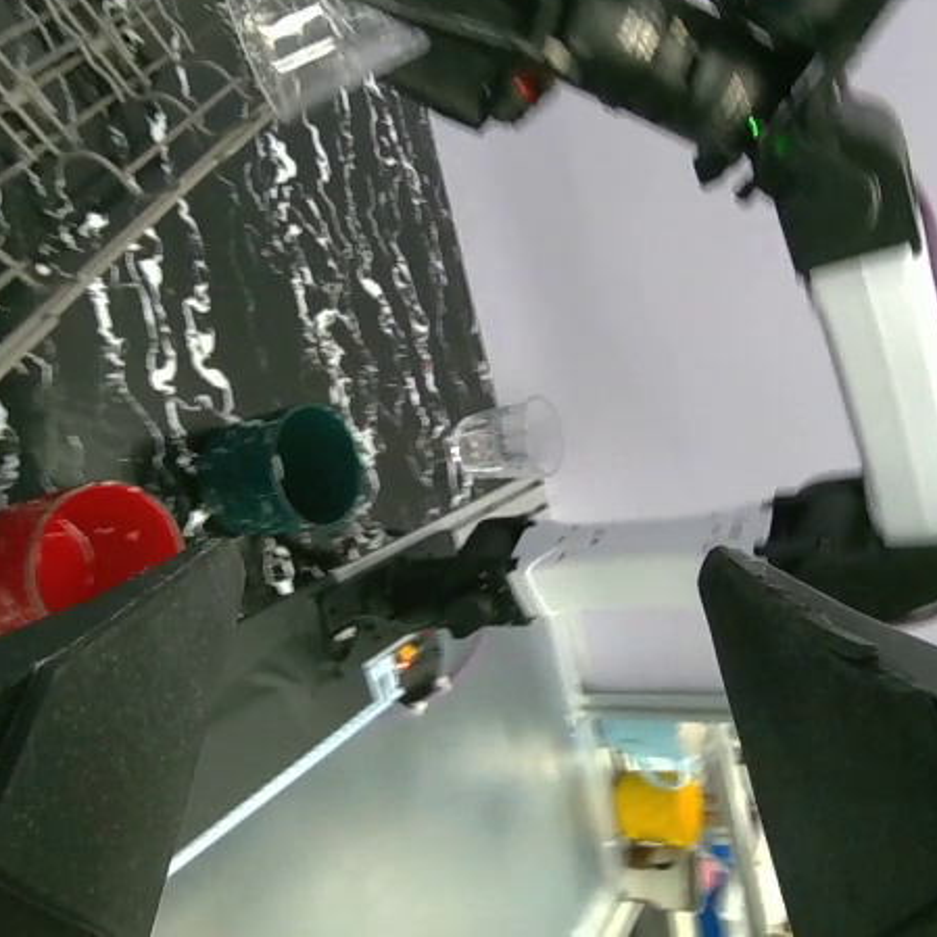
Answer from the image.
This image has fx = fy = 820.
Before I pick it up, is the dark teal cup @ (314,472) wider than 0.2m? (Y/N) N
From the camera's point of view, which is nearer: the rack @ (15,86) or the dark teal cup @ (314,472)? The rack
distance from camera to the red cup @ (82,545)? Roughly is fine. 0.48m
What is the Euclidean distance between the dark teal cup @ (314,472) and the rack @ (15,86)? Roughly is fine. 0.31m
